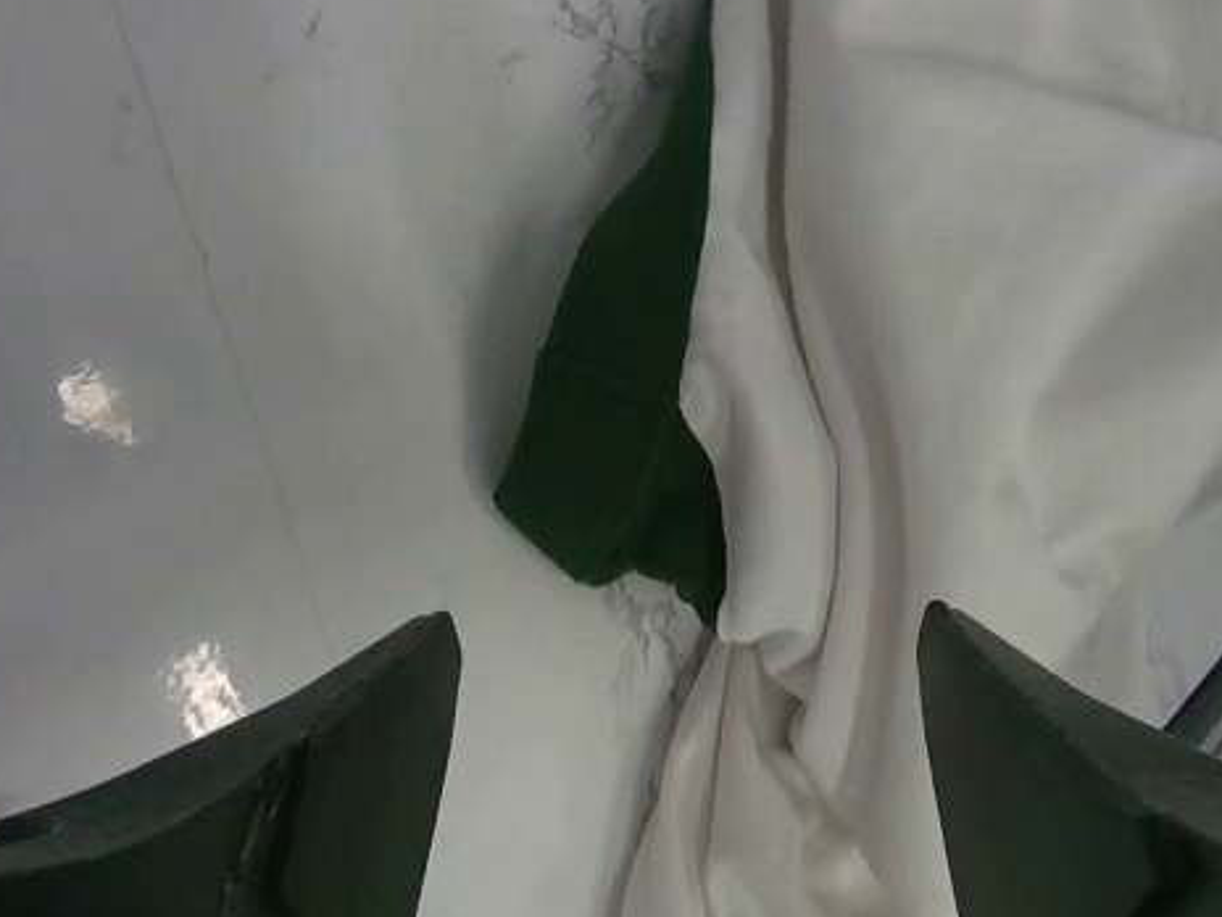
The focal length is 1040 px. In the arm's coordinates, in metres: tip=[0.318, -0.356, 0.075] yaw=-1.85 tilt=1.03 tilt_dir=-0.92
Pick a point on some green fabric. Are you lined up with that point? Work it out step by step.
Green fabric: pixel (607, 486)
Going straight down, the gripper lands at: (450, 581)
Error right in the image ≈ 0.020 m
Error up in the image ≈ 0.018 m
Image right, in the arm's axes = (cos(yaw), sin(yaw)) = (cos(-1.85), sin(-1.85)) = (-0.276, -0.961)
Image up, in the arm's axes = (-sin(yaw), cos(yaw)) = (0.961, -0.276)
Move = error right × image right + error up × image up = 0.020 × (-0.276, -0.961) + 0.018 × (0.961, -0.276) = (0.012, -0.024) m
Target = tip + move = (0.318, -0.356) + (0.012, -0.024) = (0.330, -0.380) m
Length of the move = √(0.012² + (-0.024)²) = 0.027 m
Lined up (within 0.02 m)? 0.027 ≥ 0.02, so no
